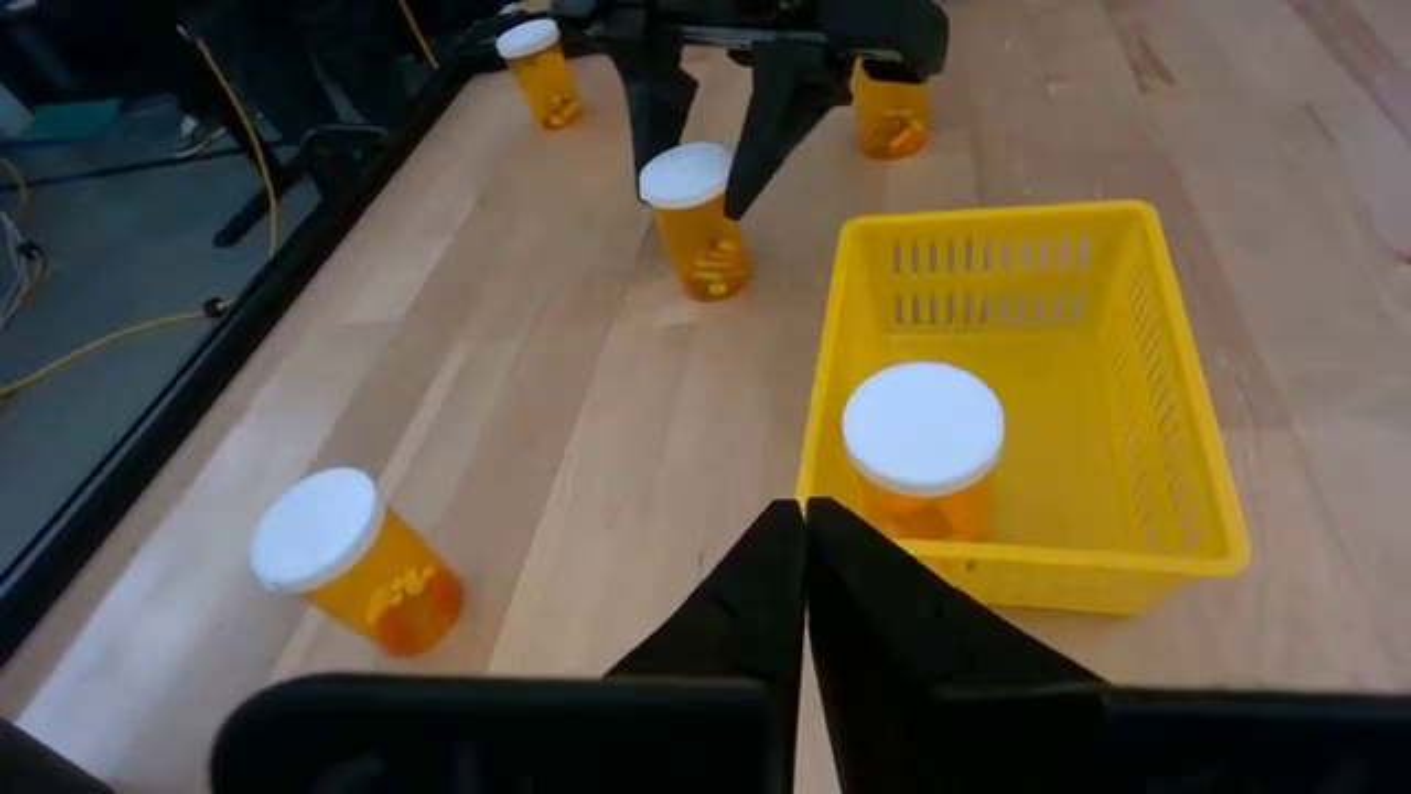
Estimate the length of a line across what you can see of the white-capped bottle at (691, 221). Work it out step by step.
Actual size ≈ 7.3 cm
Edges: (679, 147), (704, 299)
Size in pixels = √((704 − 679)² + (299 − 147)²) = 154 px
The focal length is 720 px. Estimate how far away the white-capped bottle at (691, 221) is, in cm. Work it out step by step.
Depth = focal length × actual size / size in pixels = 720 × 7.3 / 154 = 34.1 cm
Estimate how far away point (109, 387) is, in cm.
199.4
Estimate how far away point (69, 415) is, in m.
1.946
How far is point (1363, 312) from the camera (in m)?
0.272
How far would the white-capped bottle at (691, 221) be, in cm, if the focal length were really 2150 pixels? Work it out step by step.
Depth = focal length × actual size / size in pixels = 2150 × 7.3 / 154 = 101.9 cm
